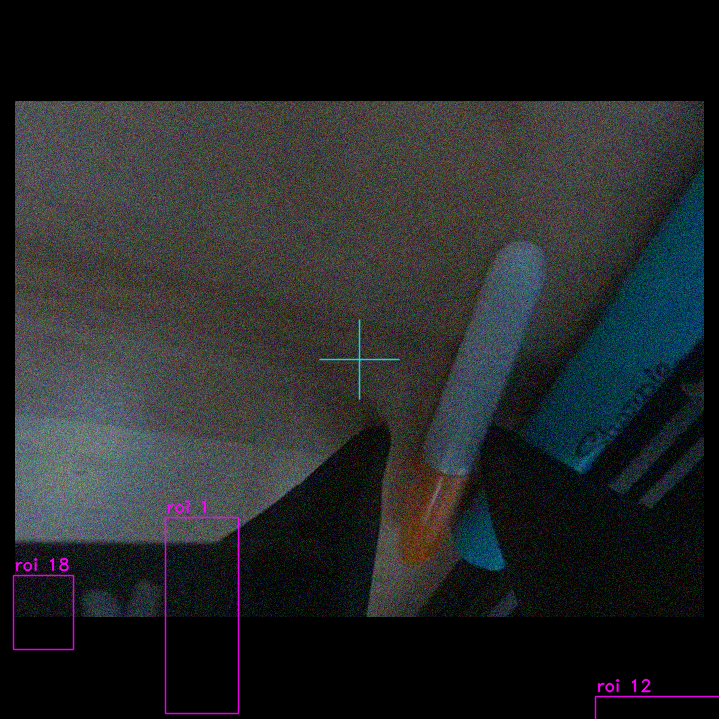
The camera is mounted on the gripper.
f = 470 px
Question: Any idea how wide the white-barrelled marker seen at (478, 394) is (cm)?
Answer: 1.2 cm

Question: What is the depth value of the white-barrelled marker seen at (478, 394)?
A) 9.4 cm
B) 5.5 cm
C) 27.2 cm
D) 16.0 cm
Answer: A)

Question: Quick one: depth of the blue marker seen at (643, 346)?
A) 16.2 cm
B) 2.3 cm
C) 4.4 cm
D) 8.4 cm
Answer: D)

